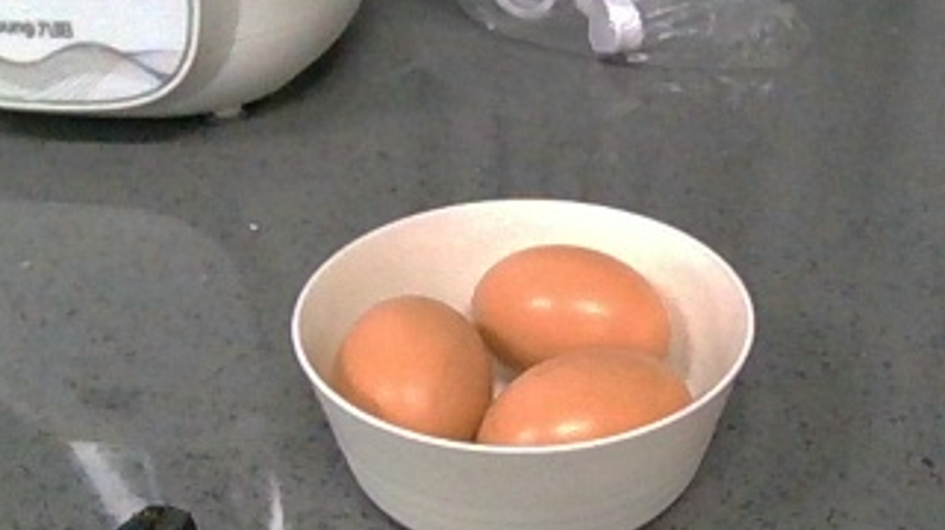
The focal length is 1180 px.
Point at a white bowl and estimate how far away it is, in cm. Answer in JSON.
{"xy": [460, 496], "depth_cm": 27.1}
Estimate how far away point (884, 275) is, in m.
0.41
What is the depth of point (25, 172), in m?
0.47
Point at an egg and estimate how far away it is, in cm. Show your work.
Location: (599, 393)
Endpoints: (485, 416), (674, 374)
Span in pixels = √((674 − 485)² + (416 − 374)²) = 194 px
Physical span ≈ 4.8 cm
Distance from the camera = focal length × physical span / span in pixels = 1180 × 4.8 / 194 = 29.2 cm
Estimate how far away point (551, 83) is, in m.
0.56
